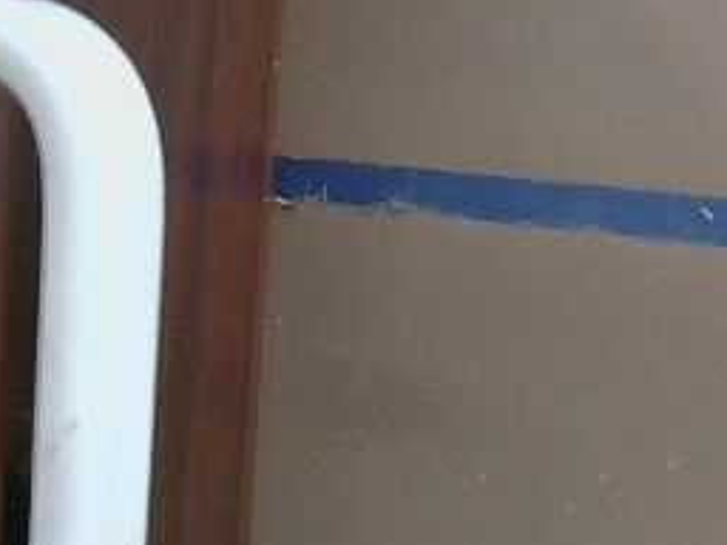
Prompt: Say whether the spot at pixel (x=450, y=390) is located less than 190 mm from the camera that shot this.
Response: no

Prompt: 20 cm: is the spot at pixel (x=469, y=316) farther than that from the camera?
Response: yes

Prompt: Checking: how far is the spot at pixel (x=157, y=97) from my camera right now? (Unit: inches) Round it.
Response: 8 in

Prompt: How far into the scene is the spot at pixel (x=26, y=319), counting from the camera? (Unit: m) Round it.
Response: 0.17 m

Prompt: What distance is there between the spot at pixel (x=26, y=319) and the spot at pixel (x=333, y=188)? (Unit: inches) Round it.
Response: 5 in

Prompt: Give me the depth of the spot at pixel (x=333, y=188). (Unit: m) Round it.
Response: 0.29 m

